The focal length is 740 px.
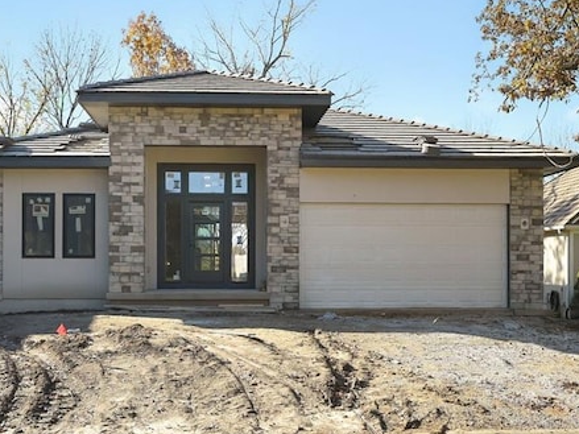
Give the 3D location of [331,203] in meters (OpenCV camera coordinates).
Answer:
(0.87, -0.27, 15.24)

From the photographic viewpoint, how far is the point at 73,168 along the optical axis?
15.2 meters

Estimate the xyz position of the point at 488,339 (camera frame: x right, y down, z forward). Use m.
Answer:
(3.24, 1.99, 12.19)

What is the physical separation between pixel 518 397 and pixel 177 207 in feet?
31.3

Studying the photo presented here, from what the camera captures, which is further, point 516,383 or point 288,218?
point 288,218

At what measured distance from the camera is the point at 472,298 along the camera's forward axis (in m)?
15.5

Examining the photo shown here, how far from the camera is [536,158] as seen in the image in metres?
15.1

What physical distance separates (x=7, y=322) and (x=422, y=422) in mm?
8701

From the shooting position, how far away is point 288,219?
15.0 meters

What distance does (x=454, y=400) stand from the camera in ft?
27.2

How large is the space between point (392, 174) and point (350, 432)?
346 inches

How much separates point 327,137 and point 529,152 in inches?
166

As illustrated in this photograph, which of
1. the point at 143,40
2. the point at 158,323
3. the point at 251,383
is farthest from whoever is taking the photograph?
the point at 143,40

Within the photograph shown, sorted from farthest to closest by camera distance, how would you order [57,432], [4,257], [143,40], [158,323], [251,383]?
[143,40], [4,257], [158,323], [251,383], [57,432]

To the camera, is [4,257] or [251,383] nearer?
[251,383]

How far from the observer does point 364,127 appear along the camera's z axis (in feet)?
56.9

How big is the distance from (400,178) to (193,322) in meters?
5.36

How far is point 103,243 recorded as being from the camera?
1547 cm

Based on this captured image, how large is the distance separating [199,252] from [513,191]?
6.86 meters

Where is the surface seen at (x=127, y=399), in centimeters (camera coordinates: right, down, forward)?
(-178, 200, 808)

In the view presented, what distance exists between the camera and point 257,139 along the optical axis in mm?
15045

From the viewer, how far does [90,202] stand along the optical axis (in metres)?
15.5
